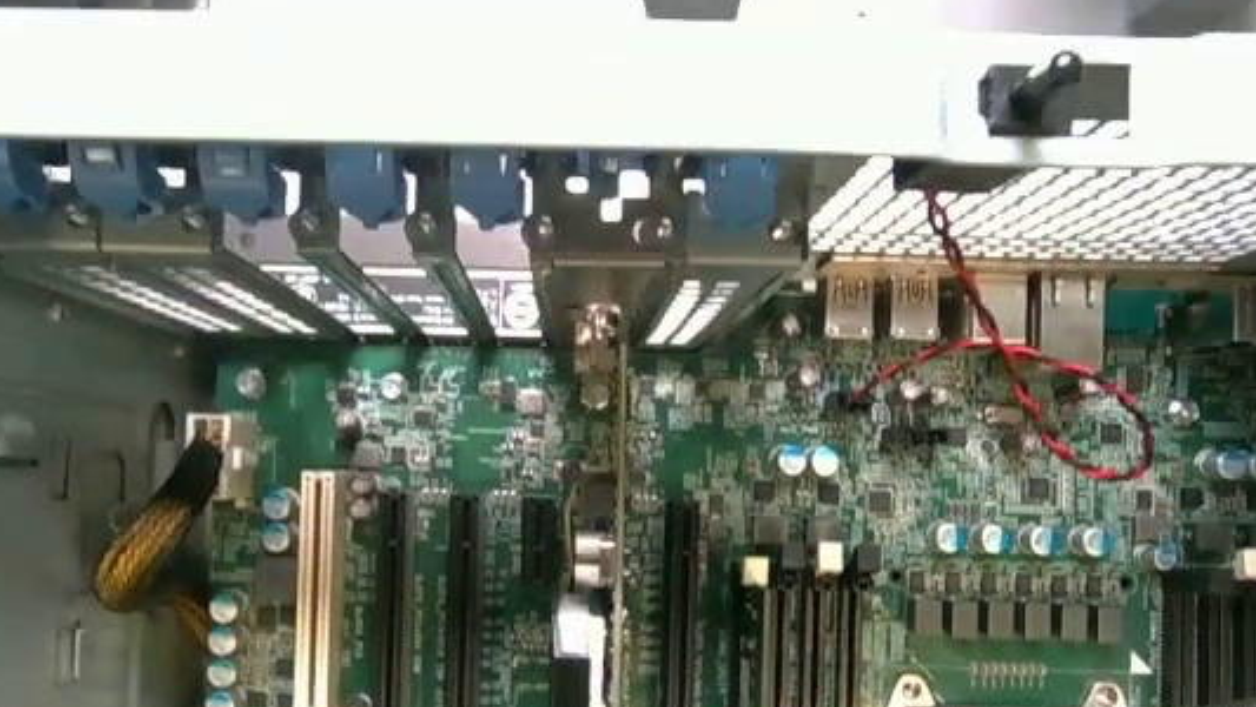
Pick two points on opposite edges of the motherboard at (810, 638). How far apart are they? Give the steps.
Real size ~ 28.4 cm
Endpoints: (209, 648), (1204, 632)
Apparent size = sqrt((1204 - 209)**2 + (648 - 632)**2) = 995 px
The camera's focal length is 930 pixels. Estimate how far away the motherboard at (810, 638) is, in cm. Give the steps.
Depth = focal length * real size / apparent size = 930 * 28.4 / 995 = 26.5 cm
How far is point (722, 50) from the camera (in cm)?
11.9
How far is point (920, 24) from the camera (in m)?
0.29
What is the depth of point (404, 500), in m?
0.27
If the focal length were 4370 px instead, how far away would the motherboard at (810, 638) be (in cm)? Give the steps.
Depth = focal length * real size / apparent size = 4370 * 28.4 / 995 = 124.7 cm
